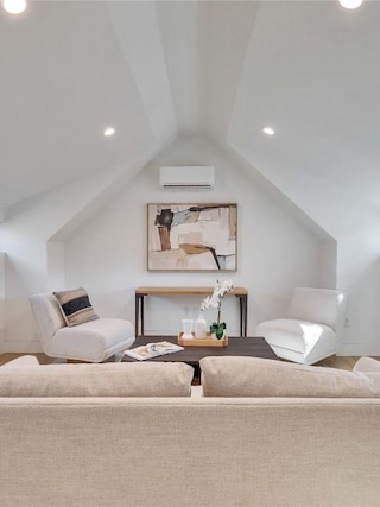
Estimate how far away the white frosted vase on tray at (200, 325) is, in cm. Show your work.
Edges: (201, 312), (201, 338)
Physical size ≈ 22.1 cm
Apparent size = 338 - 312 = 26 px
Focal length ≈ 360 px
Distance = focal length × physical size / apparent size = 360 × 22.1 / 26 = 306.0 cm
